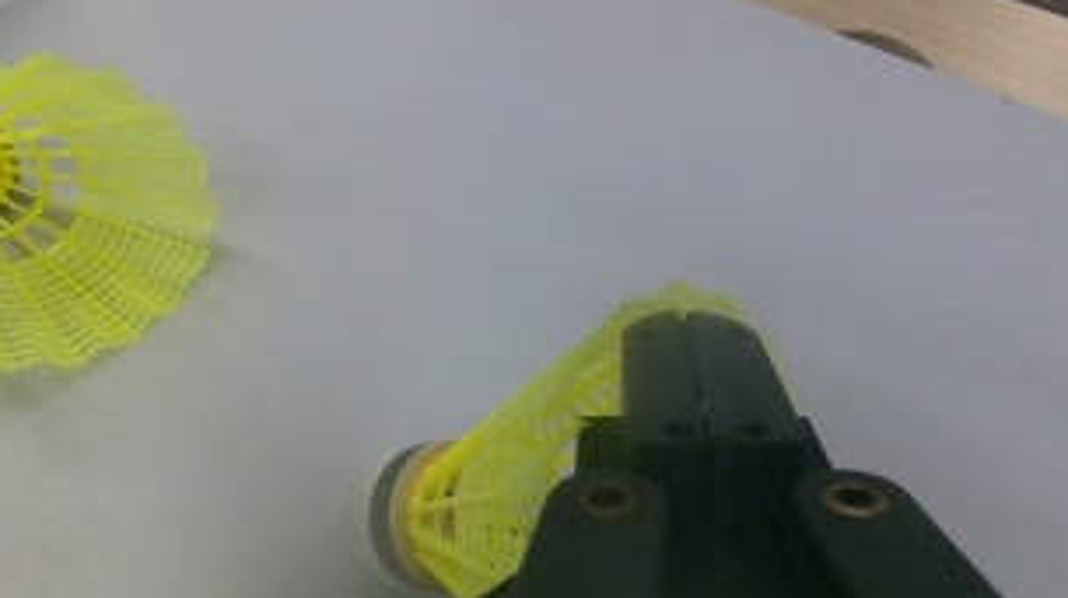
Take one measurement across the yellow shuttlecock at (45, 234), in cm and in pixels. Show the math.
Actual size ≈ 6.4 cm
Edge pixels: (45, 57), (45, 361)
Size in pixels = 361 − 57 = 304 px
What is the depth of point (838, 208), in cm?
21.7
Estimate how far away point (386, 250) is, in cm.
19.8
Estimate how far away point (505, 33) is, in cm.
25.3
